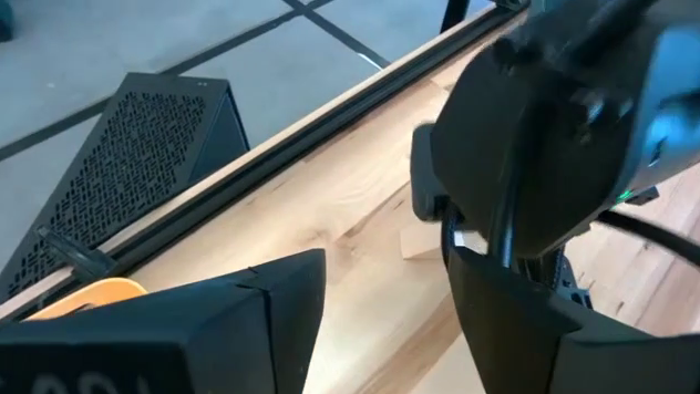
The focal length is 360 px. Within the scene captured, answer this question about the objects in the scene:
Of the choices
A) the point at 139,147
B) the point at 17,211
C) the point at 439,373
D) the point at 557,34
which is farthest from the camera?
the point at 17,211

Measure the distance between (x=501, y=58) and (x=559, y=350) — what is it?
0.09 meters

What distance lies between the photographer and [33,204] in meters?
1.29

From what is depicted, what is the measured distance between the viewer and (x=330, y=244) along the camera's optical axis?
32.9 centimetres

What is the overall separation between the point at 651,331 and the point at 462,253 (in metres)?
0.31

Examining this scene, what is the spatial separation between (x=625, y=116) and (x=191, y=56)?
2.03m

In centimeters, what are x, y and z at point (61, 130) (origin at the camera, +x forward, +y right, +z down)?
(148.0, -118.9, -27.6)

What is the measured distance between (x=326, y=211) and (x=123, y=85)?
2.350 feet

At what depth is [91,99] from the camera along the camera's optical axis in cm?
158.9

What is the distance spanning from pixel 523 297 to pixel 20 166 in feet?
6.06

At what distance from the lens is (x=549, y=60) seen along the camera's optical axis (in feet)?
0.33

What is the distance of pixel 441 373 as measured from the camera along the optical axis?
10.68 inches

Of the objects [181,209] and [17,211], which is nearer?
[181,209]

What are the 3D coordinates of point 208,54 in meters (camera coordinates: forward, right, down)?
(1.819, -0.713, -0.718)

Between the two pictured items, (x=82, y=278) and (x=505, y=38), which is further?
(x=82, y=278)

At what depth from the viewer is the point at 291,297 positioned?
0.242 feet

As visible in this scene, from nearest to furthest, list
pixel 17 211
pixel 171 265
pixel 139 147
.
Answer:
pixel 171 265 → pixel 139 147 → pixel 17 211

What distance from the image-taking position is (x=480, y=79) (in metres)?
0.12

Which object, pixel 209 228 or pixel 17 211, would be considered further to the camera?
pixel 17 211

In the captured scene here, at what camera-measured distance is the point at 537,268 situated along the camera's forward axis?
0.19m

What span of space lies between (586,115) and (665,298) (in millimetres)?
321

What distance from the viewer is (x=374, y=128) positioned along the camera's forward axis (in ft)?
1.34

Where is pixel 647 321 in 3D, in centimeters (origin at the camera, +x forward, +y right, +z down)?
(29.6, 25.2, 10.5)
